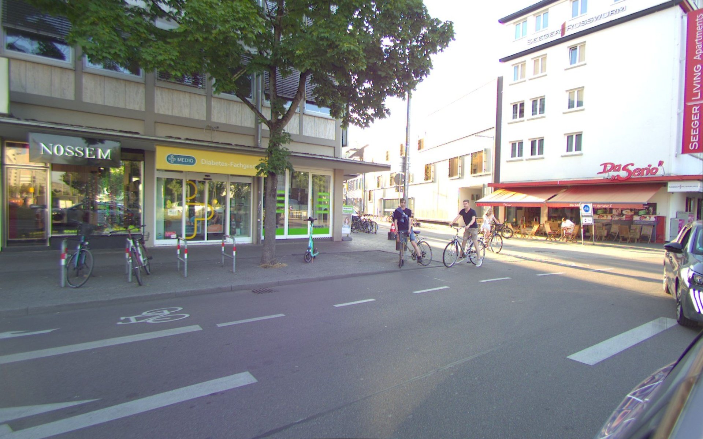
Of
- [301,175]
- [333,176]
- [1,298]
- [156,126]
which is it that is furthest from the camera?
[301,175]

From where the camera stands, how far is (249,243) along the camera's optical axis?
43.8ft

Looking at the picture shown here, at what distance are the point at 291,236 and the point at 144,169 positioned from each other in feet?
18.5

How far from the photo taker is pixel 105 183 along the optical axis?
11580 mm

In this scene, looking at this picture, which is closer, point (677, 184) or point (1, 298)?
point (1, 298)

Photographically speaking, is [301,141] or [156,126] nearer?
[156,126]

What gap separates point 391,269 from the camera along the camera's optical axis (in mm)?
9434

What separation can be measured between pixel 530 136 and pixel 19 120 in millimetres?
27781

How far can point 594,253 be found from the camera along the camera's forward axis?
13.4 m

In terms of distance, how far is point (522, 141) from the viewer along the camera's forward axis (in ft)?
89.7

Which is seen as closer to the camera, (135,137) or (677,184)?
(135,137)

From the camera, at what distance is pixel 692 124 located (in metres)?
19.7

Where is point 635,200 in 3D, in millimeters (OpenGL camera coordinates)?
(14703, 723, -18550)

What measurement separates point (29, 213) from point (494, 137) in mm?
28301

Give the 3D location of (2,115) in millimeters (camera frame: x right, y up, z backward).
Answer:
(-7752, 2174, -8186)

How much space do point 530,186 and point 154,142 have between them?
2443 cm

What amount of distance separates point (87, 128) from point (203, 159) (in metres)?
2.88

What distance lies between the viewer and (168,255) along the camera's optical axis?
33.5 ft

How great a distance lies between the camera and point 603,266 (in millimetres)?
10055

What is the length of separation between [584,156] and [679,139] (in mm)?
4611

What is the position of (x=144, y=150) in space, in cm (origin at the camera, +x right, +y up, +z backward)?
(-635, 197, -1142)

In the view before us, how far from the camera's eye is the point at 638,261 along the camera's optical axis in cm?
1122

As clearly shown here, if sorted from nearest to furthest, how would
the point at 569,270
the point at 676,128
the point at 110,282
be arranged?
the point at 110,282 → the point at 569,270 → the point at 676,128
